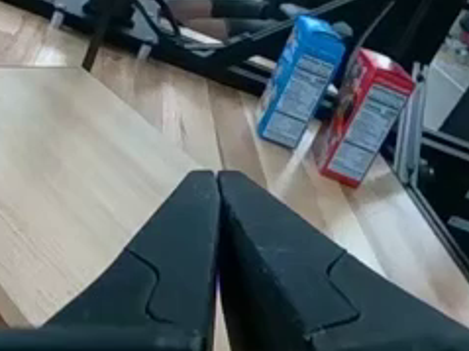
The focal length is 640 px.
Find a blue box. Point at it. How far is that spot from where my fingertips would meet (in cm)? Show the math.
Where the fingertips would meet: pixel (223, 202), depth ≈ 11.0 cm
Blue box: pixel (311, 55), depth ≈ 63.9 cm
Ahead = object depth − fingertip depth = 63.9 − 11.0 = 52.9 cm
Right of the fingertips ≈ 13.7 cm
Down from the fingertips ≈ -5.5 cm
Distance = √(ahead² + right² + down²) = √(52.9² + 13.7² + (-5.5)²) = 54.9 cm
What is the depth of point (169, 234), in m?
0.08
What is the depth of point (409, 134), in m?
0.79
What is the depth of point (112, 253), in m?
0.32
